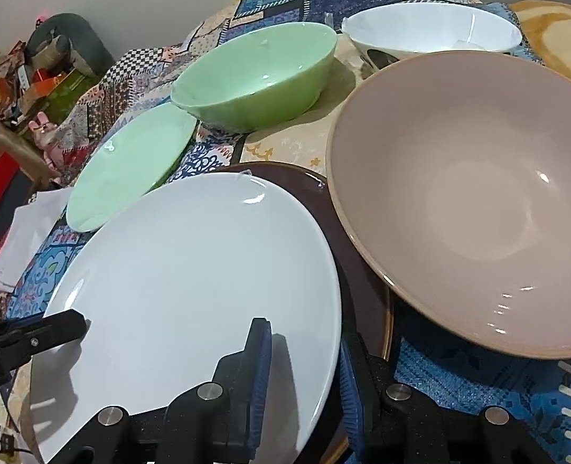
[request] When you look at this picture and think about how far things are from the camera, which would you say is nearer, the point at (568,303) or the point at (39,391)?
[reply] The point at (568,303).
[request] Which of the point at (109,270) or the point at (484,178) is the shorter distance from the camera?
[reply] The point at (484,178).
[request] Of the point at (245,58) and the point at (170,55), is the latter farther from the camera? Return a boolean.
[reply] True
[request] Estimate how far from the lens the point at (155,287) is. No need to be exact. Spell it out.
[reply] Sixteen centimetres.
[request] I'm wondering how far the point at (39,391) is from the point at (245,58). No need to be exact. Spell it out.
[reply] Thirty-three centimetres.
